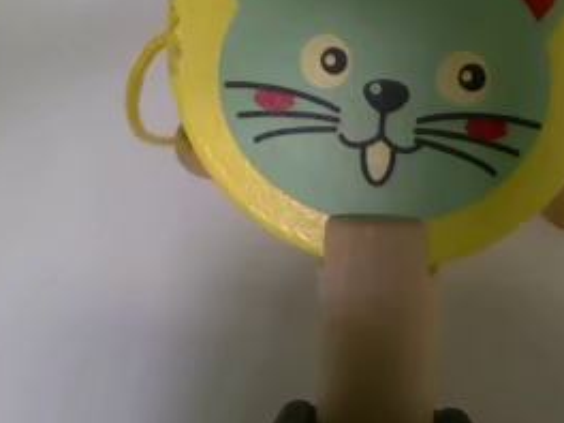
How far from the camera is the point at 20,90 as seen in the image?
0.133 metres

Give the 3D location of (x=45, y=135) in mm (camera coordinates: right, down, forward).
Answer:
(-41, -14, 131)

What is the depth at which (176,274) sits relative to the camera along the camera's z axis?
0.122 metres

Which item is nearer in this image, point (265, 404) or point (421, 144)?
point (421, 144)

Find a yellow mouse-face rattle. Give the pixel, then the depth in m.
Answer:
(387, 65), 0.073 m

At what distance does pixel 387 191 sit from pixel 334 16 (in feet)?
0.063

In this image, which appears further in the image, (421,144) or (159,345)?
(159,345)

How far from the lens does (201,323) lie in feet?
0.391

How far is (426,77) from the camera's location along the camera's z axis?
7.2 cm

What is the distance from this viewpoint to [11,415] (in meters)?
0.120

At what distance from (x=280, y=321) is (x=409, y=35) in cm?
5.9

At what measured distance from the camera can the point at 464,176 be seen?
0.073 m

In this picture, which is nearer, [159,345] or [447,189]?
[447,189]

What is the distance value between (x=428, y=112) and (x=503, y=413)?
60 millimetres

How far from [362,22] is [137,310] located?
2.70 inches

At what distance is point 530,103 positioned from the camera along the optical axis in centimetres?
7.1

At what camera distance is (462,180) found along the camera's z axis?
7.3cm

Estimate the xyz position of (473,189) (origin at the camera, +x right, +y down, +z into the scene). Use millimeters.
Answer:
(21, -2, 73)
